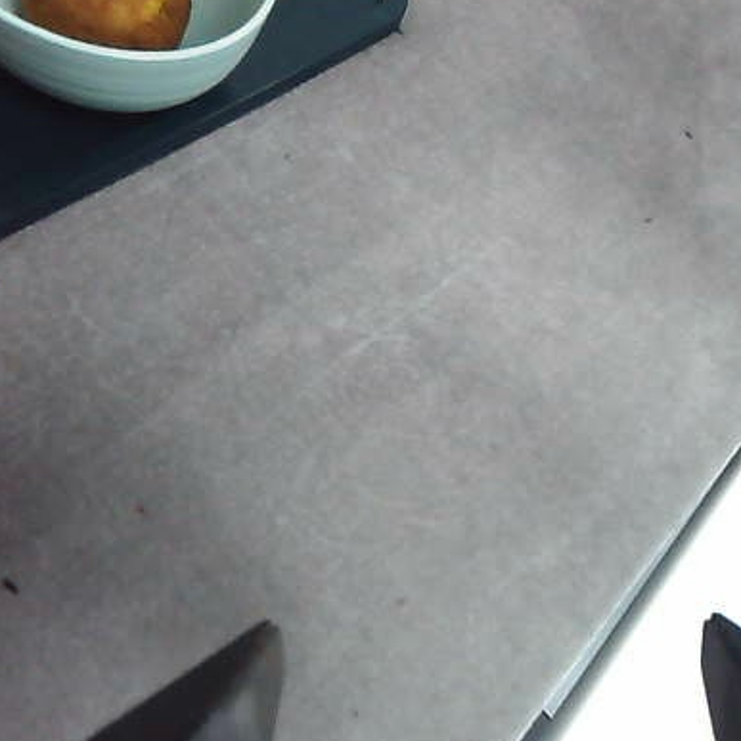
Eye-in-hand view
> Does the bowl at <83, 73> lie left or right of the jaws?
left
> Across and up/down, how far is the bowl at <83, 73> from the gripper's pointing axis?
14 centimeters to the left, 8 centimeters up
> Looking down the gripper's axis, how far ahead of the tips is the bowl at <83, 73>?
21 centimeters
